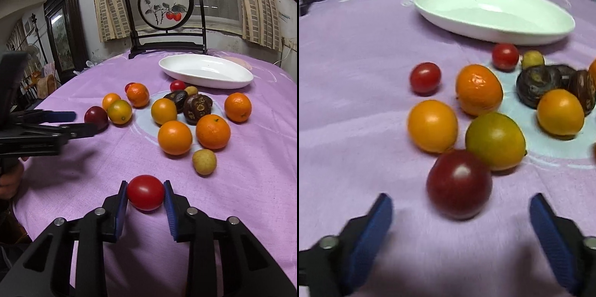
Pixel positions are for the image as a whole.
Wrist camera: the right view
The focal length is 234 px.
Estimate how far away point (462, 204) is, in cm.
12.0
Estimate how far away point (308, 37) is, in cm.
28.4
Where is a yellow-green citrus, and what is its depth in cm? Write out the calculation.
Location: (495, 141)
Edge pixels: (473, 120), (521, 161)
Apparent size = sqrt((521 - 473)^2 + (161 - 120)^2) = 63 px
Actual size: about 4.1 cm
Distance = focal length * actual size / apparent size = 234 * 4.1 / 63 = 15.2 cm
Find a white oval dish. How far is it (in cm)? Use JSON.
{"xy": [494, 13], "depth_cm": 35.6}
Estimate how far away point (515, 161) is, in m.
0.148
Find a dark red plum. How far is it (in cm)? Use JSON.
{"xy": [459, 184], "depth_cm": 11.8}
